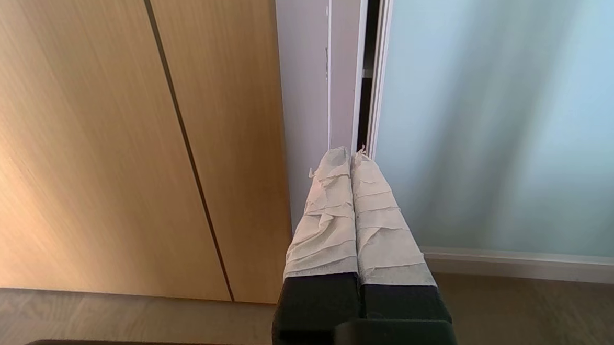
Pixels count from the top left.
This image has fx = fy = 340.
Determine whether the point at (228, 227) is located at a distance greater than 400 millimeters from the camera.
yes
In three-dimensional space, how far apart are the point at (16, 42) and the point at (228, 227), in millimeters?
454
300 millimeters: is the point at (16, 42) farther than that from the camera?
yes
